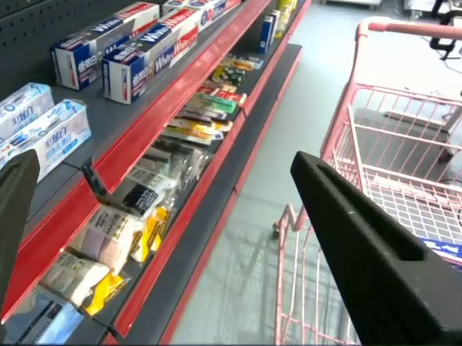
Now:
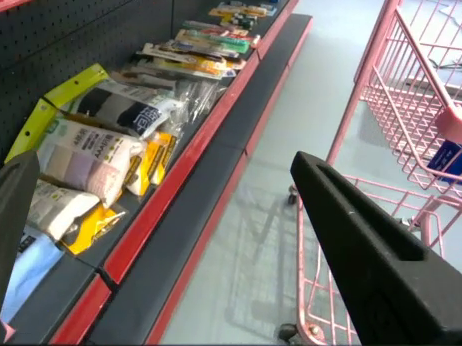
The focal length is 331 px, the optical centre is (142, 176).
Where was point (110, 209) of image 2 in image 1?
[117, 275]
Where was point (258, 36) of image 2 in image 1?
[245, 95]
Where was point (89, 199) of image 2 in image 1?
[101, 270]
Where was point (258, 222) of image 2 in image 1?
[245, 255]
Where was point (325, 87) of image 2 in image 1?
[311, 119]
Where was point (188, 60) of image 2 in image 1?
[182, 124]
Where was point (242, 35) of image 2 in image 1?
[231, 92]
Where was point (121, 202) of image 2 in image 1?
[126, 269]
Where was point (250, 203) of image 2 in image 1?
[238, 237]
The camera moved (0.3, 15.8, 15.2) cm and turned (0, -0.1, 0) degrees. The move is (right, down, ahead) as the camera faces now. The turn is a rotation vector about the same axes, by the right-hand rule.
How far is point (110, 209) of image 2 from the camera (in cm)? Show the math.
Match in image 1: (117, 275)
Lens distortion: small
Without the rotation = (117, 275) rotated by (0, 0.1, 0) degrees = (118, 275)
Disparity in y = 275 - 209 = 66 px
Pixels from centre = 275 - 176 = 99 px
Depth = (focal length * move down - pixels from centre * move ahead) / disparity = (331 * 15.8 - 99 * 15.2) / 66 = (5229.8 - 1504.8) / 66 = 3725 / 66 = 56.4 cm
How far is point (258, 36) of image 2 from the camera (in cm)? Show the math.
Match in image 1: (245, 95)
Lens distortion: small
Without the rotation = (245, 95) rotated by (0, 0.1, 0) degrees = (246, 95)
Disparity in y = 95 - 36 = 59 px
Pixels from centre = 95 - 176 = -81 px
Depth = (focal length * move down - pixels from centre * move ahead) / disparity = (331 * 15.8 - (-81) * 15.2) / 59 = (5229.8 - (-1231.2)) / 59 = 6461 / 59 = 109.5 cm
